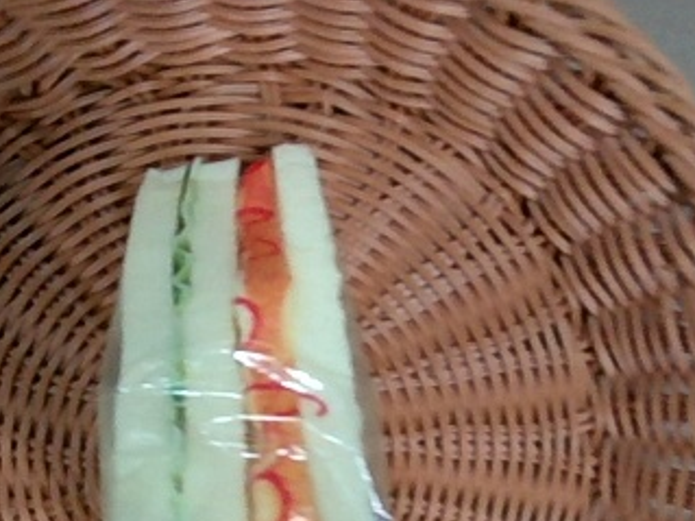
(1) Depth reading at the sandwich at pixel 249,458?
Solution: 16.0 cm
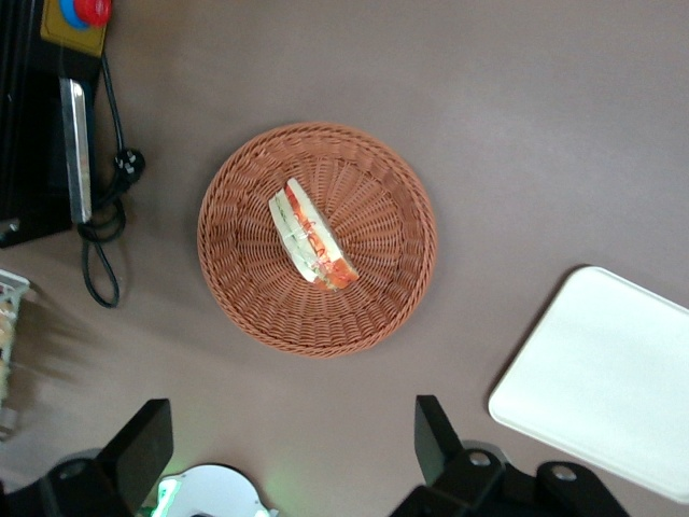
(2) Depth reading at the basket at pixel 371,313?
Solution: 56.2 cm
